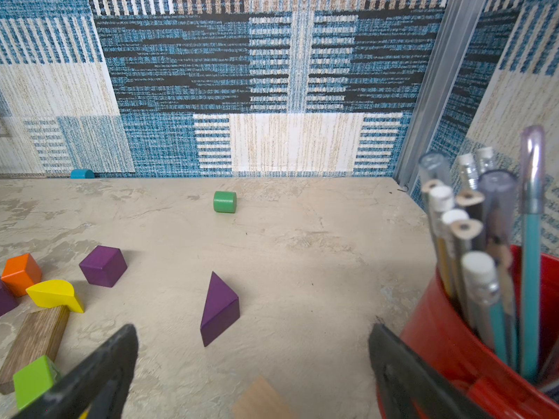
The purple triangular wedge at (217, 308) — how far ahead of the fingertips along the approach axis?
85 mm

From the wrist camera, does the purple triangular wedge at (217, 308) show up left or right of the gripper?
left

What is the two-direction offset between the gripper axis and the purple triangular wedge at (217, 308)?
33 mm left and 77 mm down

